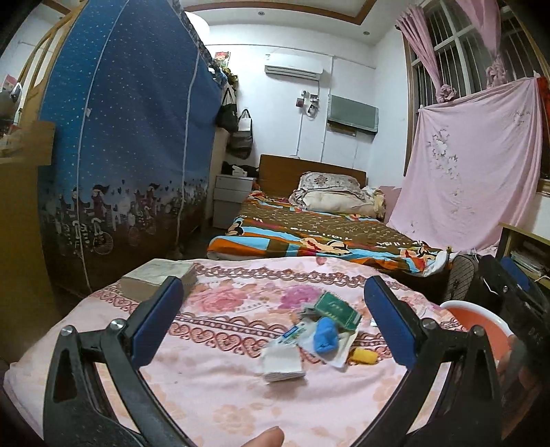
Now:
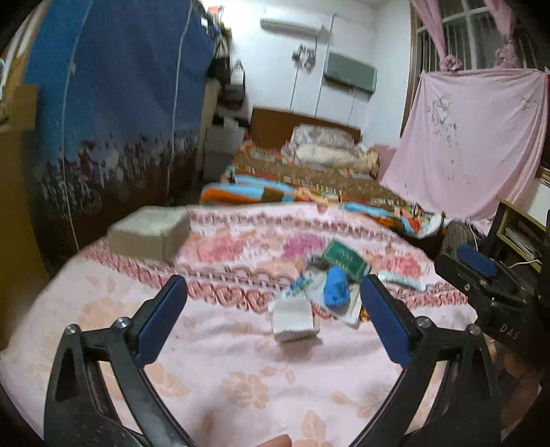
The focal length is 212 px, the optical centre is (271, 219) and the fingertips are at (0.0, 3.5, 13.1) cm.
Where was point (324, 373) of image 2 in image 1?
[308, 409]
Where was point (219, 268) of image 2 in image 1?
[220, 318]
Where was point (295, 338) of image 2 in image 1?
[283, 379]
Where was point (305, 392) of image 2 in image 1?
[288, 425]
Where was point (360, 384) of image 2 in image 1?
[342, 420]
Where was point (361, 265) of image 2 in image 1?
[351, 314]
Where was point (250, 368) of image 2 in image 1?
[240, 402]
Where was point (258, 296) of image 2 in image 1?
[253, 343]
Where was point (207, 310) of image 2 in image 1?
[207, 352]
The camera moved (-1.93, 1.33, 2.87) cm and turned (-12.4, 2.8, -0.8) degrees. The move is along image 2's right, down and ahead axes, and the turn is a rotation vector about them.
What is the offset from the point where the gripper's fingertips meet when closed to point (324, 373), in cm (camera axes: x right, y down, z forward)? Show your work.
In image 1: (308, 409)
Lens distortion: too large to triangulate
Depth by eye ≈ 13.2 cm
Right of the camera ≈ 4.2 cm
Down from the camera ≈ 12.3 cm
Offset = (right, down, depth) - fingertips = (4.2, 12.3, 13.2) - (0.0, 3.5, 13.1) = (4.2, 8.8, 0.1) cm
Would closing now pinch that exact spot? no
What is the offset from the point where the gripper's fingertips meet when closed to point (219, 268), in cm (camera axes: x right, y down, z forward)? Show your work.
In image 1: (220, 318)
Lens distortion: too large to triangulate
Depth by eye ≈ 23.2 cm
Right of the camera ≈ -5.9 cm
Down from the camera ≈ 5.6 cm
Offset = (right, down, depth) - fingertips = (-5.9, 5.6, 23.2) - (0.0, 3.5, 13.1) = (-5.9, 2.1, 10.1) cm
Would closing now pinch that exact spot? no
